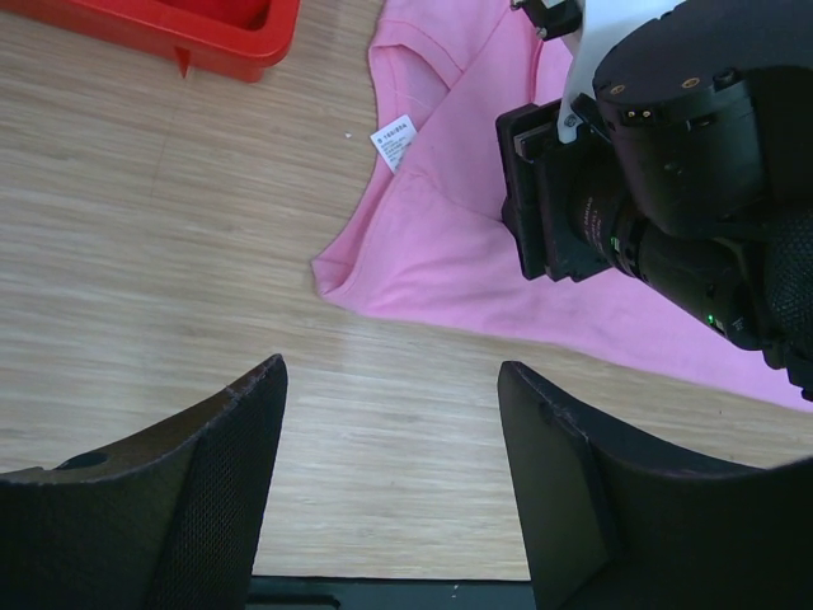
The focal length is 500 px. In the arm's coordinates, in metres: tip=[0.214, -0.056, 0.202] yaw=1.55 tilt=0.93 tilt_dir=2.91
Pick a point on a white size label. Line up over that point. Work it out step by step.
White size label: pixel (393, 137)
Going straight down, the gripper lands at: (323, 341)
Error right in the picture ≈ 0.046 m
Error up in the picture ≈ 0.139 m
Picture right, in the arm's axes = (cos(yaw), sin(yaw)) = (cos(1.55), sin(1.55)) = (0.021, 1.000)
Picture up, in the arm's axes = (-sin(yaw), cos(yaw)) = (-1.000, 0.021)
Move = error right × picture right + error up × picture up = 0.046 × (0.021, 1.000) + 0.139 × (-1.000, 0.021) = (-0.138, 0.049) m
Goal = tip + move = (0.214, -0.056) + (-0.138, 0.049) = (0.076, -0.007) m
Distance to move = √((-0.138)² + 0.049²) = 0.146 m
Lined up already (within 0.02 m)? 0.146 ≥ 0.02, so no
